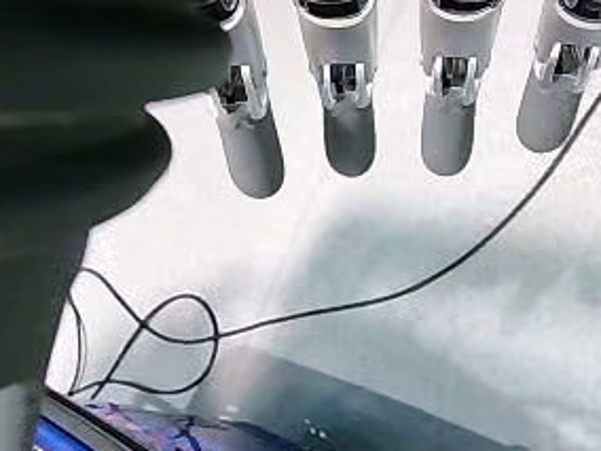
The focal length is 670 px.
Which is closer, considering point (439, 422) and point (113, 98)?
point (113, 98)

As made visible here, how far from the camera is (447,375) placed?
61.2 centimetres

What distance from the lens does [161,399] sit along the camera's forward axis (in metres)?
0.888

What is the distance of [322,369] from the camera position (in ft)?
2.341

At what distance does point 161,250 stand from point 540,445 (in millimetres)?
609

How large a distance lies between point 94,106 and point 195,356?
83.9 cm

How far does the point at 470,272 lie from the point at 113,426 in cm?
39.6

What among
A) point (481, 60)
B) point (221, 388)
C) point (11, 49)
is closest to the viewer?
point (11, 49)

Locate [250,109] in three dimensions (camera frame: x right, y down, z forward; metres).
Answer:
(-0.010, -0.025, 0.156)

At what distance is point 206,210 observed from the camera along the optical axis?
0.930 metres

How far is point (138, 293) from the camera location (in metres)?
0.988

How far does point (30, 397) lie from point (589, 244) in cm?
56.9

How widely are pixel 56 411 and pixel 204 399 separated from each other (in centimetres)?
49.2

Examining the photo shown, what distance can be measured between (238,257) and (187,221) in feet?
0.409

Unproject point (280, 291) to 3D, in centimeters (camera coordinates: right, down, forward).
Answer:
(-2.3, 7.8, 79.2)

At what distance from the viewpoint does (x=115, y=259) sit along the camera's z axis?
41.33 inches

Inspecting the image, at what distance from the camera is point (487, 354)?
0.591m

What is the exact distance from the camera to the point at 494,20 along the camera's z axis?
13.5 centimetres

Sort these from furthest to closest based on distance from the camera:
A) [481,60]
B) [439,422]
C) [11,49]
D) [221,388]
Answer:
[221,388] > [439,422] > [481,60] > [11,49]

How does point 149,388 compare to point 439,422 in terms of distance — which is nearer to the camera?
point 439,422

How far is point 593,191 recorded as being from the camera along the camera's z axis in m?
0.573

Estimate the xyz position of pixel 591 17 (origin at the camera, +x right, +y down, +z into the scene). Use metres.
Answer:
(0.057, -0.040, 0.131)

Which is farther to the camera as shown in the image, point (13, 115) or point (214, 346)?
point (214, 346)
